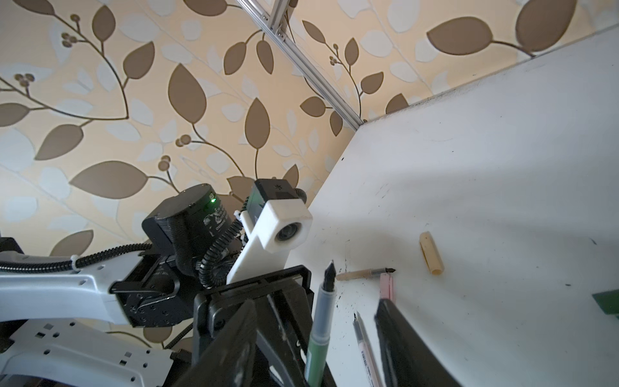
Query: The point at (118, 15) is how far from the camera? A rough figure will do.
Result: roughly 22 inches
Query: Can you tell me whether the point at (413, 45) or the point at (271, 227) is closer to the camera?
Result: the point at (271, 227)
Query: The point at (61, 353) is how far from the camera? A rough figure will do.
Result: roughly 11 inches
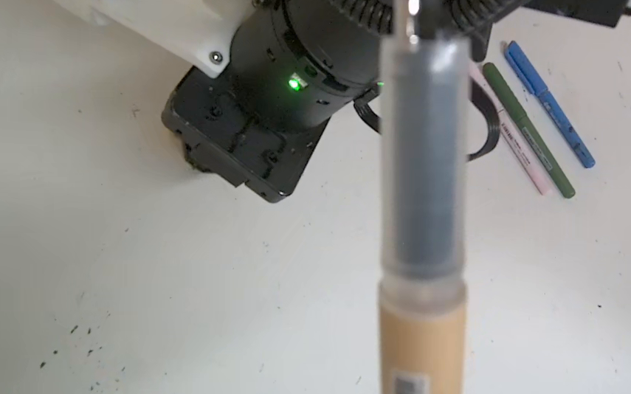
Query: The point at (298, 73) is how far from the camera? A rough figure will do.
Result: roughly 8 inches
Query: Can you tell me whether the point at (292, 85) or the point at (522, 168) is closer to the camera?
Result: the point at (292, 85)
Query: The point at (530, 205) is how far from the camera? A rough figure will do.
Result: roughly 15 inches
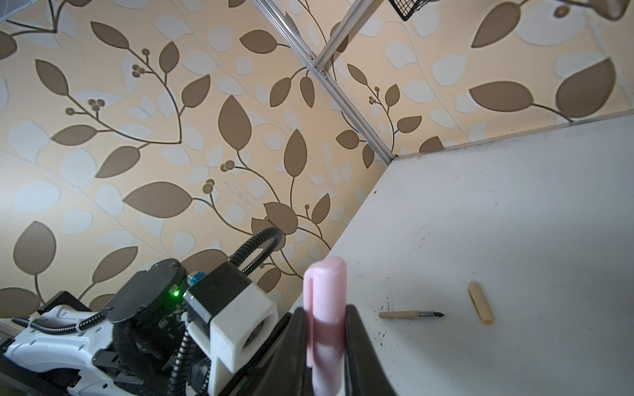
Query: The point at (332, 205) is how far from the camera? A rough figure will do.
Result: roughly 33 inches
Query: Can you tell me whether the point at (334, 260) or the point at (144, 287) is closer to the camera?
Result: the point at (334, 260)
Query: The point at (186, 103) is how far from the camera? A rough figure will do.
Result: roughly 25 inches
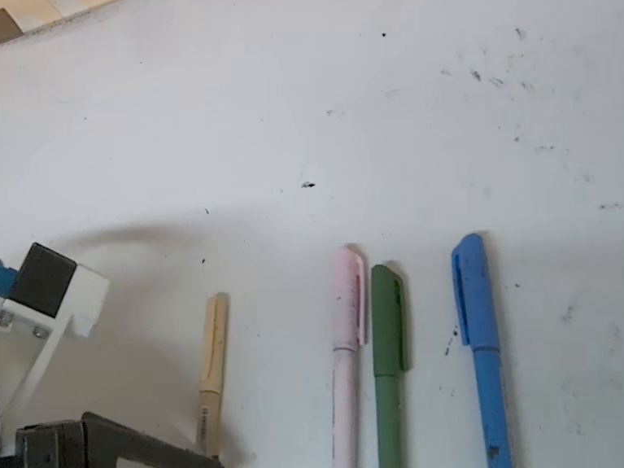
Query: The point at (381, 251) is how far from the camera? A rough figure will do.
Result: roughly 13 inches
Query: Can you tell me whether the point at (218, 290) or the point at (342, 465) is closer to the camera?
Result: the point at (342, 465)
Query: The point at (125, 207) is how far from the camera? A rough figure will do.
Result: roughly 17 inches
